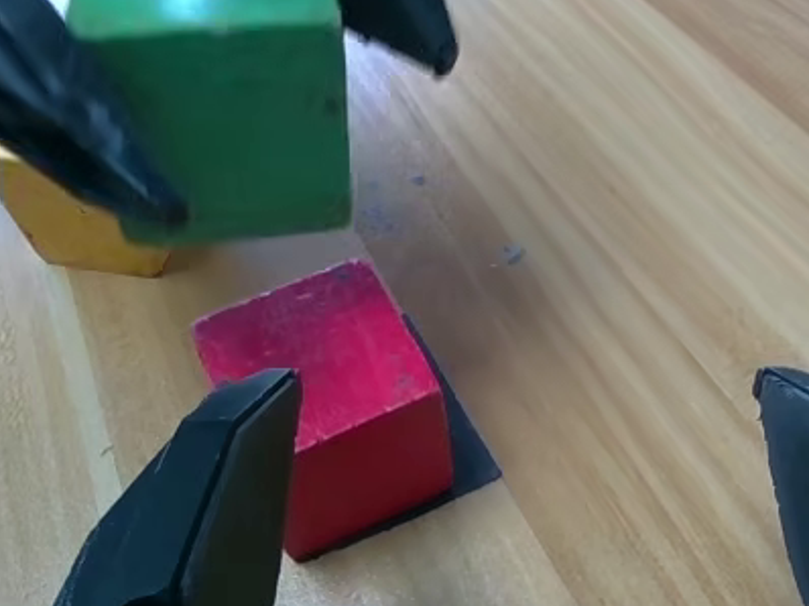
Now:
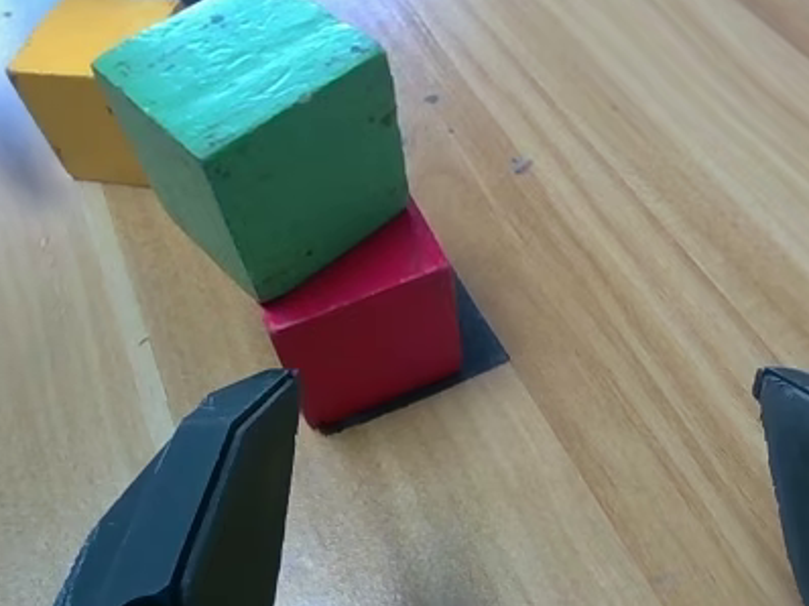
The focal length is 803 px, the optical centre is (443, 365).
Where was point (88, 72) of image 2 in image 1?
hidden
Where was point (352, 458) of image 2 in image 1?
[330, 591]
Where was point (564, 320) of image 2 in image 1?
[560, 430]
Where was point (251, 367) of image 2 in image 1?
hidden
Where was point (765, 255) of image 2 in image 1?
[775, 356]
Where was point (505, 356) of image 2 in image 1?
[496, 472]
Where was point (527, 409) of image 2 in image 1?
[521, 535]
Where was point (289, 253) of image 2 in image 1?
hidden
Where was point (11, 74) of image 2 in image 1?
out of view
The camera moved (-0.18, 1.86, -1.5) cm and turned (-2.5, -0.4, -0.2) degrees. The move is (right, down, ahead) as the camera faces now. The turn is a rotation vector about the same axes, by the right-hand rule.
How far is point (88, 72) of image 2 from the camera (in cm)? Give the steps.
Match in image 1: hidden, so can't triangulate
Depth ≈ 21.6 cm
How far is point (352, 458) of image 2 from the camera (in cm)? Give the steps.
Match in image 1: (330, 591)
Lens distortion: small
Without the rotation = (330, 591) rotated by (2.5, 0.4, 0.2) degrees = (336, 553)
Parallax in y = 553 − 458 = 95 px
Pixels from centre = 553 − 365 = 188 px
Depth = (focal length × move down − pixels from centre × move ahead) ÷ parallax = (803 × 1.86 − 188 × (-1.5)) ÷ 95 = (1493.58 − (-282)) ÷ 95 = 1775.58 ÷ 95 = 18.7 cm
